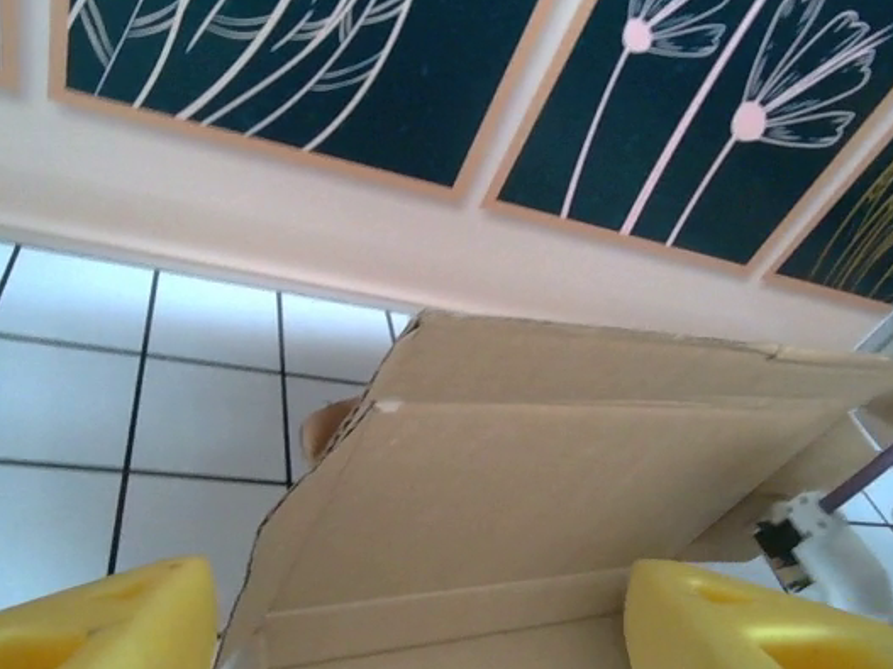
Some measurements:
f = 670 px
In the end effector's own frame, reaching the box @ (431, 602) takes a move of 0.9 cm right, 20.8 cm down and 19.1 cm forward.
